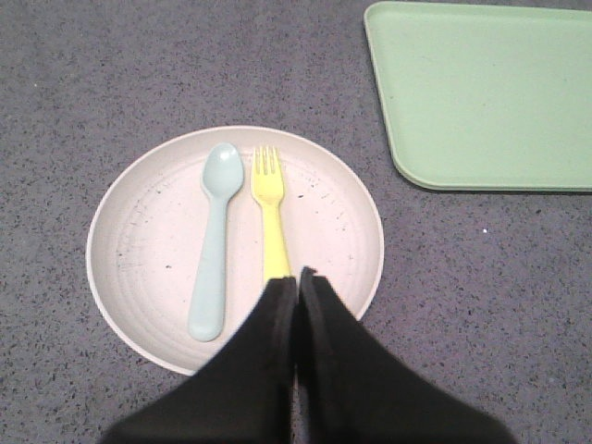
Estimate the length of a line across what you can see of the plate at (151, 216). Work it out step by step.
Real span ≈ 19.7 cm
Edges: (91, 286), (369, 194)
Span in pixels = √((369 - 91)² + (286 - 194)²) = 293 px
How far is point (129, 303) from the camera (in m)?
0.292
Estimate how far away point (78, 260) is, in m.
0.321
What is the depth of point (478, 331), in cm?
30.8
